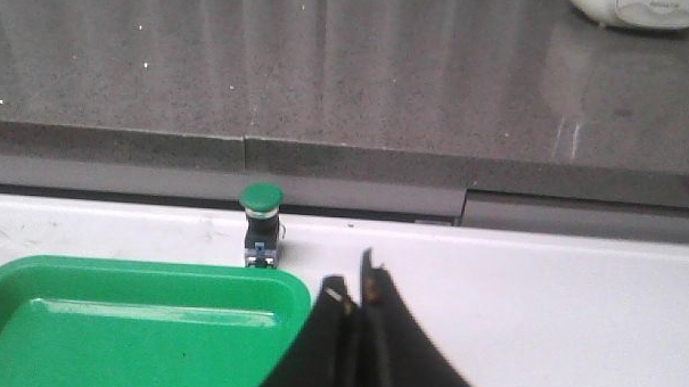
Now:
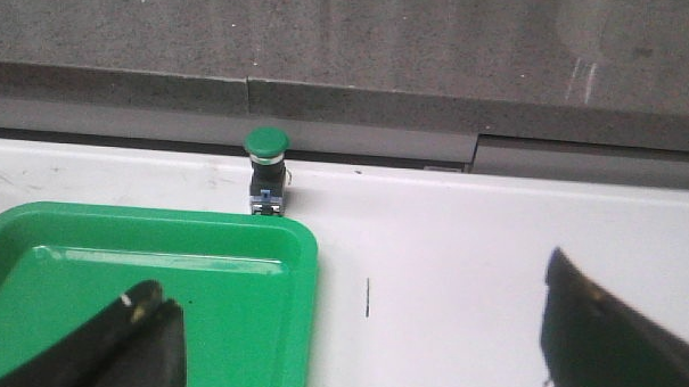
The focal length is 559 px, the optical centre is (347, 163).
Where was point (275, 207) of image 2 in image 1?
[268, 260]
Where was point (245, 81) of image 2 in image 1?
[242, 139]
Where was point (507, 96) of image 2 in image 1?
[492, 152]
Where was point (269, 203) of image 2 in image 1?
[263, 256]
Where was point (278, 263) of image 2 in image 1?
[271, 315]
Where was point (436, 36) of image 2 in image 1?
[425, 98]
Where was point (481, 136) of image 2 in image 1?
[469, 191]
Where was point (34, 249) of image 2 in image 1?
[31, 302]
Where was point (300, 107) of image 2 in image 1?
[294, 163]
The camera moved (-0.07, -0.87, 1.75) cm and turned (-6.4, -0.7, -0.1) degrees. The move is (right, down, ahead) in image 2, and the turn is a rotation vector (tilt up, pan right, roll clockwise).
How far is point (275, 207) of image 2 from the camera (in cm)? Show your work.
Match in image 1: (268, 260)
Lens distortion: small
Without the rotation = (268, 260) rotated by (6.4, 0.7, 0.1) degrees = (276, 196)
Parallax in y = 196 − 207 = -11 px
Pixels from centre = 196 − 163 = 33 px
Depth = (focal length × move down − pixels from centre × move ahead) ÷ parallax = (559 × (-0.87) − 33 × 1.75) ÷ (-11) = (-486.33 − 57.75) ÷ (-11) = -544.08 ÷ (-11) = 49.5 cm
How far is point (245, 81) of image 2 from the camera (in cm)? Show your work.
Match in image 1: (242, 139)
Lens distortion: small
Without the rotation = (242, 139) rotated by (6.4, 0.7, 0.1) degrees = (248, 76)
Parallax in y = 76 − 81 = -5 px, too small to triangulate
Depth by eye ≈ 51.8 cm
